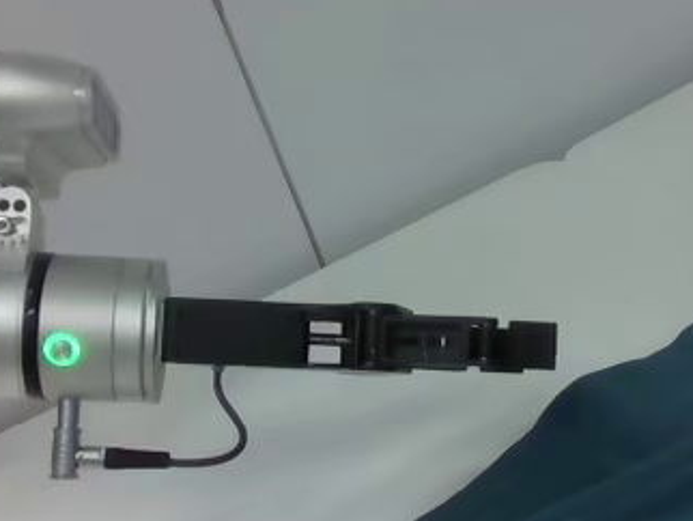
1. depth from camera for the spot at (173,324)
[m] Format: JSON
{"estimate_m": 0.483}
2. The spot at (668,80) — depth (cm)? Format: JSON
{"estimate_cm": 97.7}
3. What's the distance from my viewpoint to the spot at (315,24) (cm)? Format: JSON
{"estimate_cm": 87.5}
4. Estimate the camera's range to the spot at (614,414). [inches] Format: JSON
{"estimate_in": 22.3}
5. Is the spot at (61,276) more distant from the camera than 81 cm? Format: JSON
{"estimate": false}
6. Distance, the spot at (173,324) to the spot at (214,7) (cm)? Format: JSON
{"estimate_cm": 41.1}
